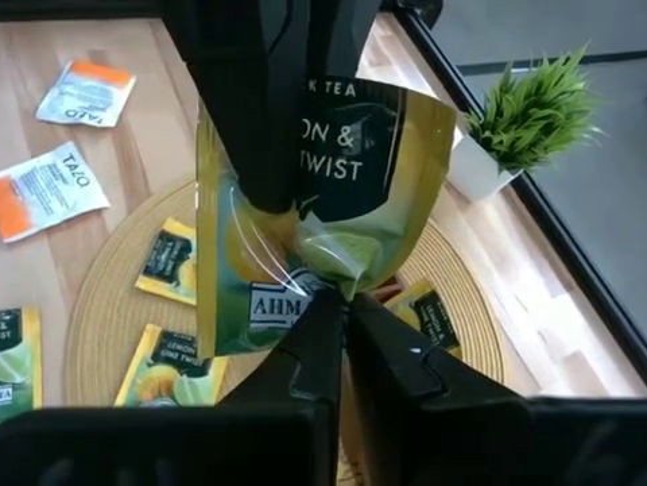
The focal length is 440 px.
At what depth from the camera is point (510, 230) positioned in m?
0.503

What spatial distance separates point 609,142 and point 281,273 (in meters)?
2.633

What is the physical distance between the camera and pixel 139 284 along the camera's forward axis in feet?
1.101

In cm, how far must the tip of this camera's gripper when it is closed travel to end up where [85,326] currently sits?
27.4

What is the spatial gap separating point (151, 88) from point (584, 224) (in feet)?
6.354

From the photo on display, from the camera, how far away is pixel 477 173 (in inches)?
18.25

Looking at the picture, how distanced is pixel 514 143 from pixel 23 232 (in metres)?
0.428

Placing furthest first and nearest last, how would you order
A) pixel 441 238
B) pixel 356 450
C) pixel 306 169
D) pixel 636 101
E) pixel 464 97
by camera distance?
pixel 636 101 → pixel 464 97 → pixel 441 238 → pixel 356 450 → pixel 306 169

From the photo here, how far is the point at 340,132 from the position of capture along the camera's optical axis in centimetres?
9.3

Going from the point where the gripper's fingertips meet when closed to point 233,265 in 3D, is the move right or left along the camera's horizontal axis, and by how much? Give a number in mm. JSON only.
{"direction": "left", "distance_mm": 30}

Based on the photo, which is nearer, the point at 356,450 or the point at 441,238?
the point at 356,450

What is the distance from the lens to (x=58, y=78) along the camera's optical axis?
1.314 ft

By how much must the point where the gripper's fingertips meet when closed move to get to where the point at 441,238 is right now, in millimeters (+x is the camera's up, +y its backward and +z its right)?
(23, -353, 116)

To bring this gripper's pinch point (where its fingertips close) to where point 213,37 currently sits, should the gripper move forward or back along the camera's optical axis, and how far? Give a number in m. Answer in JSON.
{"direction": "back", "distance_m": 0.024}

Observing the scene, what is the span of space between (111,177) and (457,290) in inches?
13.33

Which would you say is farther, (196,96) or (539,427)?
(196,96)

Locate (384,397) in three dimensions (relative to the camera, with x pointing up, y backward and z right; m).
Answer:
(-0.027, -0.078, 0.011)

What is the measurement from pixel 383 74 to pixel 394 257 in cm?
51.1

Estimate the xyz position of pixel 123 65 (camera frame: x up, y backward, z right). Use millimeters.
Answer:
(180, -434, -203)

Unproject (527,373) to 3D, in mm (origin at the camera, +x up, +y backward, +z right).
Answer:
(-123, -421, 193)

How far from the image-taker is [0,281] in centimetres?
30.7

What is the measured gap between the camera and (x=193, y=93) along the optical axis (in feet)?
1.464

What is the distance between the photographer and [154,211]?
37.0cm

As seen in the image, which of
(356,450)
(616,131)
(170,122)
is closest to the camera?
(356,450)

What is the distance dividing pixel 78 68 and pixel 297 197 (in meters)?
0.420

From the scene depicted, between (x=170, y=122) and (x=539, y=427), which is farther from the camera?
(x=170, y=122)

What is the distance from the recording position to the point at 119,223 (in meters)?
0.357
